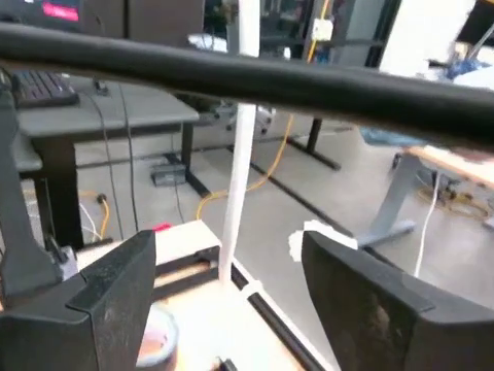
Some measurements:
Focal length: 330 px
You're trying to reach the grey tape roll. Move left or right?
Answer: Left, no doubt.
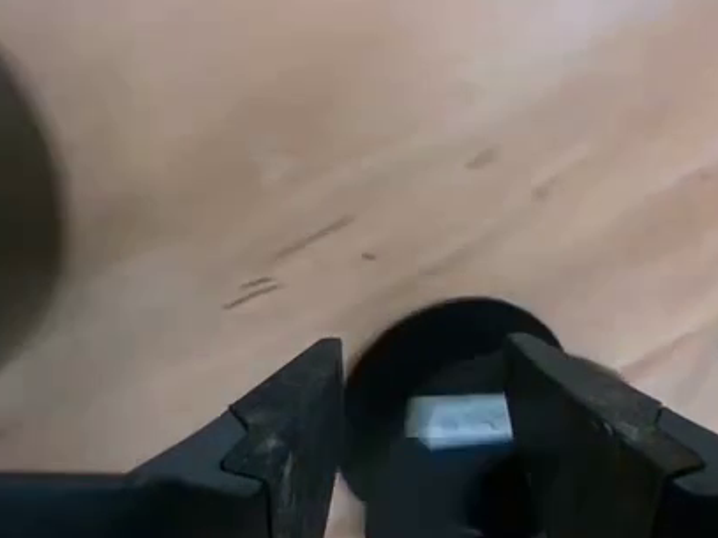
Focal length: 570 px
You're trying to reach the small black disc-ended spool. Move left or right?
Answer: Right, no doubt.
